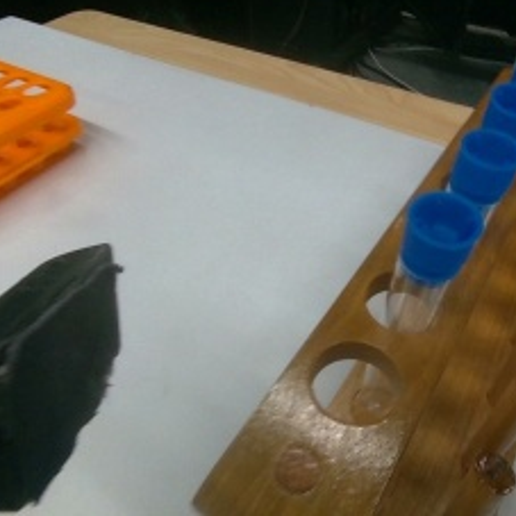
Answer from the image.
Give an estimate of the overall length of the blue cap @ (444, 221).
1) 2 mm 2) 10 mm 3) 5 mm 4) 21 mm
Answer: 4
width of the blue cap @ (444, 221)? Report lengths in millimetres. Roughly is fine.
Answer: 14 mm
